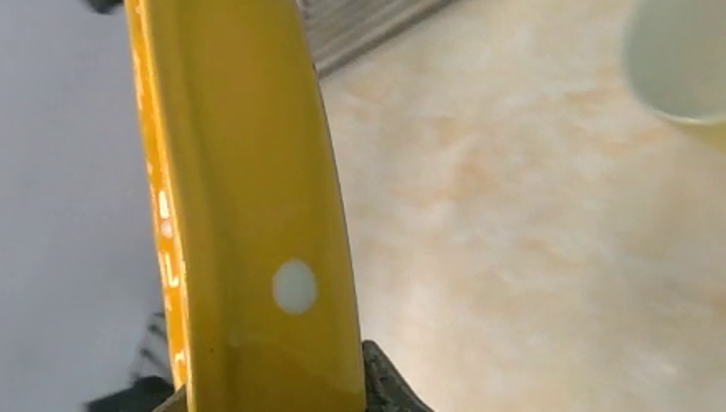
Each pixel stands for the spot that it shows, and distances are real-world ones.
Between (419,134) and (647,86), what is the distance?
0.26 meters

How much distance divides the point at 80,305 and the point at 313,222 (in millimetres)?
724

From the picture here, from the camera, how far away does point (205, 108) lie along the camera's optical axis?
0.09 meters

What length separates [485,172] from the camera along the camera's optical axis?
47.5 cm

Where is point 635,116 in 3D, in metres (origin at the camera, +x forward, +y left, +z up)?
(0.401, -0.147, 0.048)

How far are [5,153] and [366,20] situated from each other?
1.219 ft

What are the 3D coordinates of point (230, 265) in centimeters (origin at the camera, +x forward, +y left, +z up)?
(8.6, 1.6, -0.7)

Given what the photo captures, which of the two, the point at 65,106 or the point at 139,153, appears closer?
the point at 65,106

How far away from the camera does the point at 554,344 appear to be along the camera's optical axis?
39.8 centimetres

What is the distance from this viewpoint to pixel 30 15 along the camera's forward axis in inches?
26.83

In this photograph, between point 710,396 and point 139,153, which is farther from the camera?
point 139,153

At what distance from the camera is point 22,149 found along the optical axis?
0.69 metres

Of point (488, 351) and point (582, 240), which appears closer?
point (582, 240)

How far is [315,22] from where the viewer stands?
0.70m

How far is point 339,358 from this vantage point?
0.09 meters

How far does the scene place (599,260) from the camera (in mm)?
392

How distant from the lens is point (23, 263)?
0.71 meters

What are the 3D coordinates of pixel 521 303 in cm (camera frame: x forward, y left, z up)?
(42.3, -9.2, -5.8)

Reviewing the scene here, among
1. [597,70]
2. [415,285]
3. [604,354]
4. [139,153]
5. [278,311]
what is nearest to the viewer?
[278,311]

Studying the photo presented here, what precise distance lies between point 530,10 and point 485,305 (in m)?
0.20

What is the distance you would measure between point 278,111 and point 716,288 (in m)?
0.30

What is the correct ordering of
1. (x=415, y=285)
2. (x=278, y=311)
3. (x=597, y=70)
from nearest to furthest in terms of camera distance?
(x=278, y=311) < (x=597, y=70) < (x=415, y=285)

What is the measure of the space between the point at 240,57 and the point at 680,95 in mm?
245
